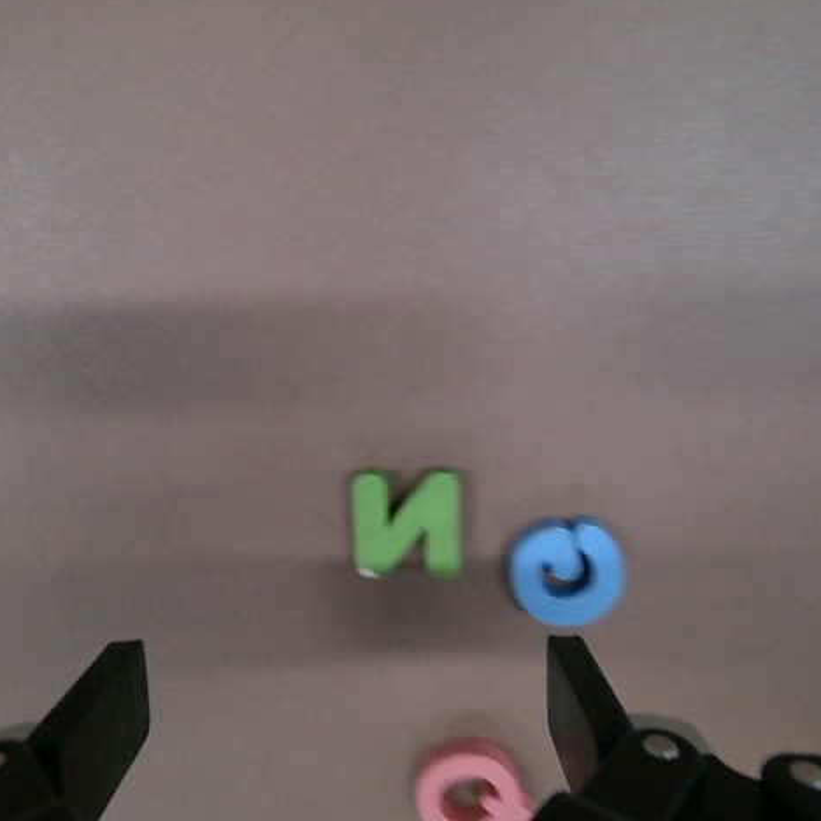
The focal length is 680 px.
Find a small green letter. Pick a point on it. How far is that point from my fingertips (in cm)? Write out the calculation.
Where the fingertips would meet: pixel (347, 649), depth ≈ 16.4 cm
Small green letter: pixel (428, 514), depth ≈ 19.0 cm
Forward = object depth − fingertip depth = 19.0 − 16.4 = 2.6 cm
Right of the fingertips ≈ 2.1 cm
Down from the fingertips ≈ -2.8 cm
Straight-line distance = √(forward² + right² + down²) = √(2.6² + 2.1² + (-2.8)²) = 4.4 cm
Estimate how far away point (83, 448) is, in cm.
19.9
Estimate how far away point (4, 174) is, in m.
0.185
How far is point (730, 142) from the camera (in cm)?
17.8
